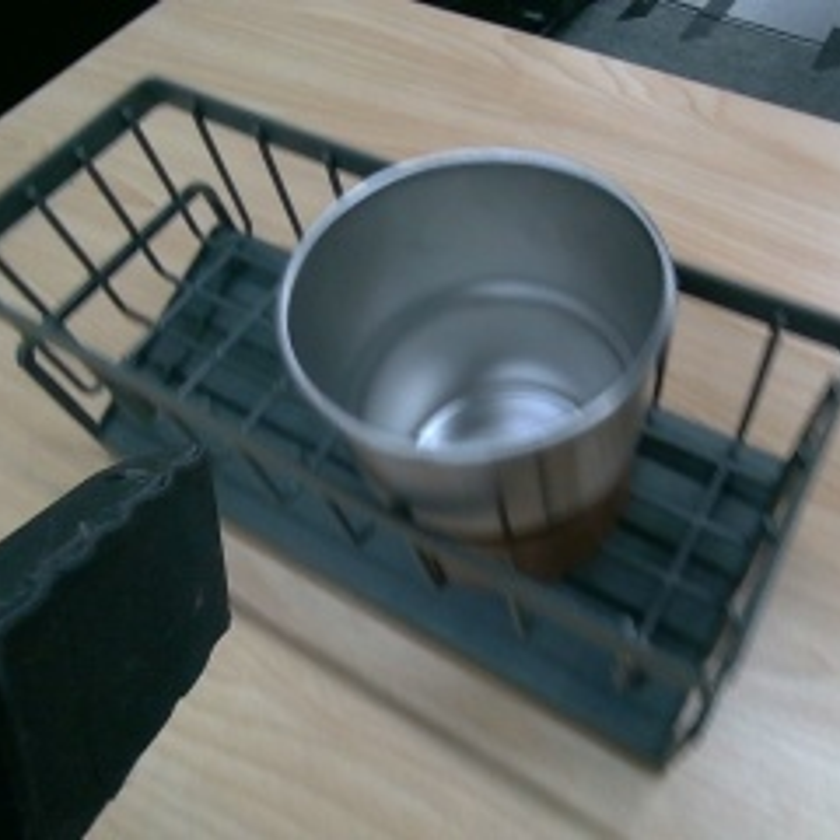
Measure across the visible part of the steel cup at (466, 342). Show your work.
Physical size ≈ 8.2 cm
Edge pixels: (412, 505), (528, 157)
Size in pixels = √((528 − 412)² + (505 − 157)²) = 367 px
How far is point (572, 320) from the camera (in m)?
0.201
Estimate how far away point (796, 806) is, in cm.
21.3
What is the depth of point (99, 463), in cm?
28.8
